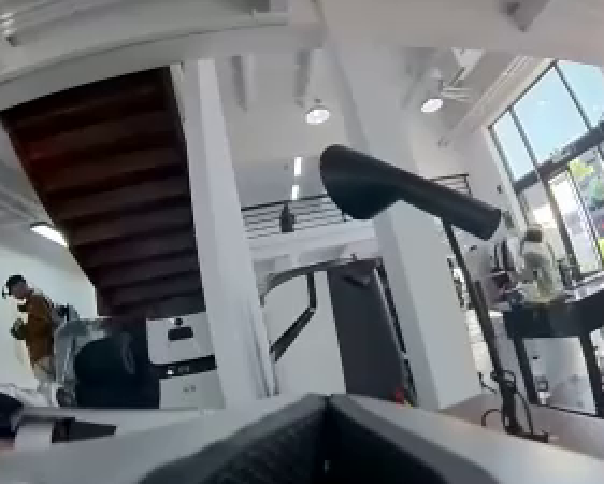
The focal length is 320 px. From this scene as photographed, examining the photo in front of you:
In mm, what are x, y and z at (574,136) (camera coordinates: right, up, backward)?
(5608, 2180, -5233)

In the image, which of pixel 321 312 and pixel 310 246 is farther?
pixel 310 246

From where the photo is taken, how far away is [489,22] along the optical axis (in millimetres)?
1912

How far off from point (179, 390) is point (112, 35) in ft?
7.10

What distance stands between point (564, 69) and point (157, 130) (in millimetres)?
7552

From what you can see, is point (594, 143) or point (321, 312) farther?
point (594, 143)

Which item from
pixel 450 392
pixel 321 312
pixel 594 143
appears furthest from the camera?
pixel 594 143

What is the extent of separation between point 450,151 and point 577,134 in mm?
2995

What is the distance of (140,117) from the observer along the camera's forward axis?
217.9 cm

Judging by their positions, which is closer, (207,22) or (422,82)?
(207,22)

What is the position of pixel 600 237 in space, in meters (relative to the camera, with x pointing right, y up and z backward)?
(6.003, 0.059, -5.058)

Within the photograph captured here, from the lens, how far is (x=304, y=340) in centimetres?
174.0

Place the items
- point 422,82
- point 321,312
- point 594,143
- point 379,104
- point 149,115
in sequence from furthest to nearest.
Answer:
point 422,82 > point 594,143 > point 149,115 > point 321,312 > point 379,104

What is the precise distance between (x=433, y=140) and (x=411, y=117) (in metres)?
0.81

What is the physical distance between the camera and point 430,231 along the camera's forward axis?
1372 millimetres

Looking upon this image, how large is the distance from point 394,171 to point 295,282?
1398 mm

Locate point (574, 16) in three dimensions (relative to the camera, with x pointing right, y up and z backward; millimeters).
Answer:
(2254, 1902, -1842)

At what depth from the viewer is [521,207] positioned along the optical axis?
7109 mm

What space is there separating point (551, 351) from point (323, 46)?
2.25 meters

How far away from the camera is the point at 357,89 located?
5.097 ft

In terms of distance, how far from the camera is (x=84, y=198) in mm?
2476

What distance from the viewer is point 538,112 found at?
6019 millimetres

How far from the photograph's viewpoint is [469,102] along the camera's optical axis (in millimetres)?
6975
